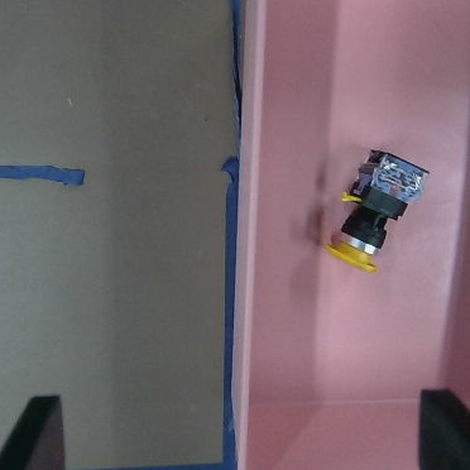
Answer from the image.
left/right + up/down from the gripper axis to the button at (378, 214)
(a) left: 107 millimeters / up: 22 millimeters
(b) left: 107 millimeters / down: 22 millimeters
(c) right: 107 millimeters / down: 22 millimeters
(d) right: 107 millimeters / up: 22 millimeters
(d)
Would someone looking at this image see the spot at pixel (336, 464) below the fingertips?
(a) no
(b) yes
(b)
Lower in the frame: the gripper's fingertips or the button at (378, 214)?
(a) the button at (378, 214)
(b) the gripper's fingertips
(b)
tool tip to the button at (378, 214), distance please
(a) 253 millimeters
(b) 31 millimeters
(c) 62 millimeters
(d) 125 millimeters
(a)
